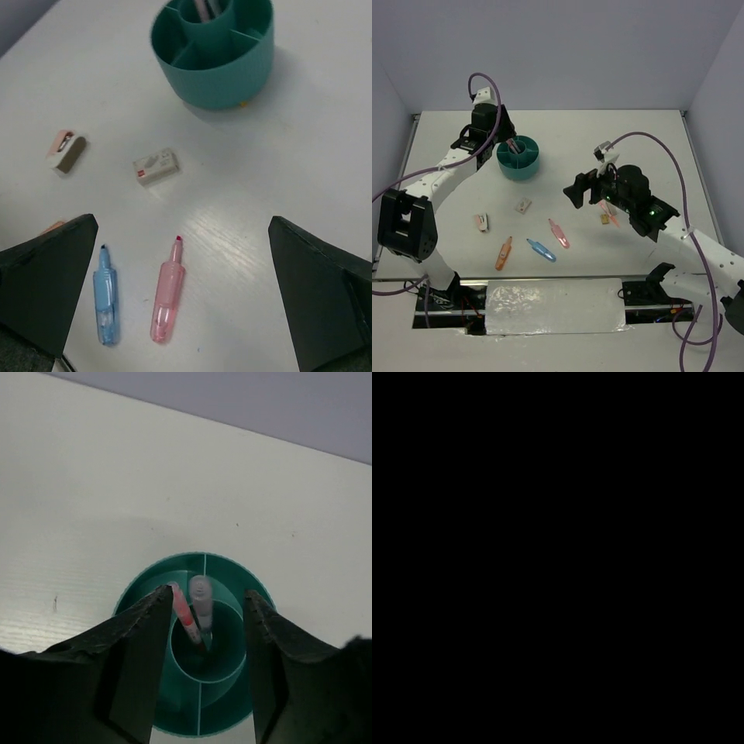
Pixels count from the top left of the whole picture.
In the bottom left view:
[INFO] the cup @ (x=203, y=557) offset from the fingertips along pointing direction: 91 millimetres
